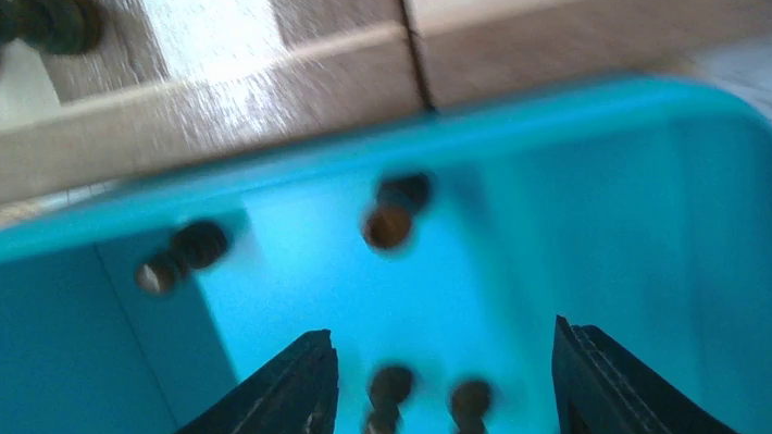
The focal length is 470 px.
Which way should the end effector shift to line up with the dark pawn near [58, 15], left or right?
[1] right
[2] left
2
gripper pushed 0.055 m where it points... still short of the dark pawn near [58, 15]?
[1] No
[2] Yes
1
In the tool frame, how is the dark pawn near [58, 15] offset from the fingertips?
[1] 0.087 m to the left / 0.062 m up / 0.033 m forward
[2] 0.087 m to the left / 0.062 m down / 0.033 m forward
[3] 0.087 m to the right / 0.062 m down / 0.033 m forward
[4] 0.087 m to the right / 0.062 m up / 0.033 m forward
1
